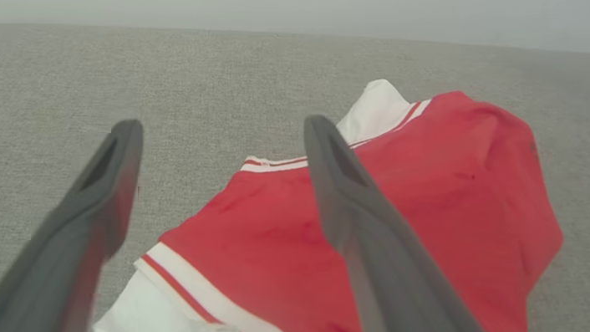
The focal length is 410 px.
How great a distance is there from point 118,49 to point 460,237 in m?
0.339

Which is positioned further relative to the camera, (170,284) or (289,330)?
(170,284)

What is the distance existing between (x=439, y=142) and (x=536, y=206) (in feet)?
0.179

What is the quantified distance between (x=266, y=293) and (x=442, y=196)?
9.3cm

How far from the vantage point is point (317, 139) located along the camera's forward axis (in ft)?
0.313

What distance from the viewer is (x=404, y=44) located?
18.10 inches

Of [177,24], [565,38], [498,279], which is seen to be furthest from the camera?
[565,38]

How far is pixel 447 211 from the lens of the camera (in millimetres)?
203

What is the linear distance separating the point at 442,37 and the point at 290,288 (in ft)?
1.974

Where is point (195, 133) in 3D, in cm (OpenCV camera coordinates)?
(-7.3, -2.3, 29.2)

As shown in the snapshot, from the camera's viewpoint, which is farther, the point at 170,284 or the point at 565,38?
the point at 565,38

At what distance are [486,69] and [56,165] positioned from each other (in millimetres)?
405

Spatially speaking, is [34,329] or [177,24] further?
[177,24]

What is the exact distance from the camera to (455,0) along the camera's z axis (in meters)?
0.637

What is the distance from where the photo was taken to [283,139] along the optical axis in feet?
0.991

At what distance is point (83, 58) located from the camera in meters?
0.354

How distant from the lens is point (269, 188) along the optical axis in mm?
251

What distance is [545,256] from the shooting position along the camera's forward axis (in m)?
0.212

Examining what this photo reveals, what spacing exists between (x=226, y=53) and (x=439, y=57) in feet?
0.739

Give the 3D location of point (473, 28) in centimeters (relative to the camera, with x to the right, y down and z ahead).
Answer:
(29.0, -22.5, 67.6)

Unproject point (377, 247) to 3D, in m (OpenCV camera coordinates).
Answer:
(0.013, 0.013, 0.074)

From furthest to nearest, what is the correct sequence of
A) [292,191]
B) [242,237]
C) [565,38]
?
[565,38] → [292,191] → [242,237]

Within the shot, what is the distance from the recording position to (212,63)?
37.6 cm
